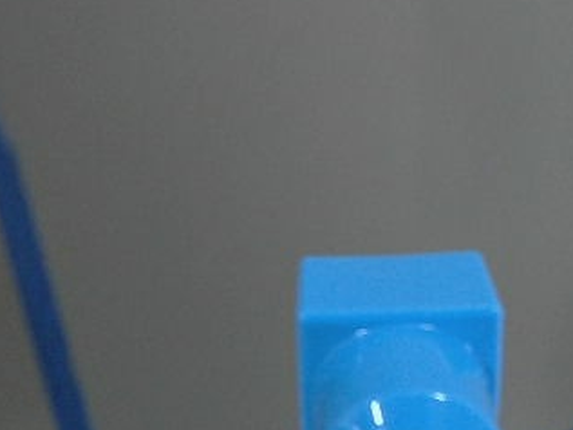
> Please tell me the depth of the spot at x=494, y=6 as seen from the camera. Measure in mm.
295mm.
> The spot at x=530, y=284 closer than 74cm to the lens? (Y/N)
Y.
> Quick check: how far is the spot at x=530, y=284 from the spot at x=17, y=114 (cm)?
That's roughly 19cm.
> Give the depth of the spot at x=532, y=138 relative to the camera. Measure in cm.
Depth: 31cm.
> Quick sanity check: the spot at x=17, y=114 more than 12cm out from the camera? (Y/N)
Y.
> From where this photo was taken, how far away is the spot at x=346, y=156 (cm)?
I'd estimate 29cm.
